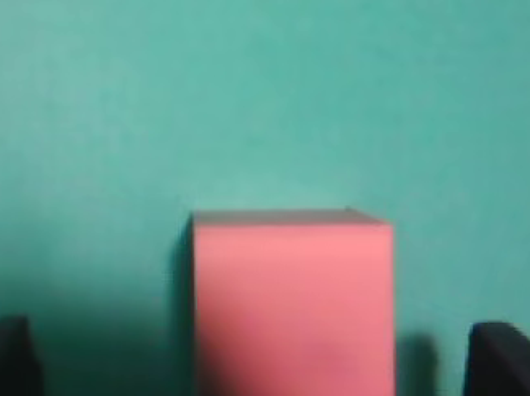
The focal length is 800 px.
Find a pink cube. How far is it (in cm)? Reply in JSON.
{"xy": [294, 284], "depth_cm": 12.0}
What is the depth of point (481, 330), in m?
0.112
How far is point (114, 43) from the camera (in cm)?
14.8
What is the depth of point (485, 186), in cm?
15.5
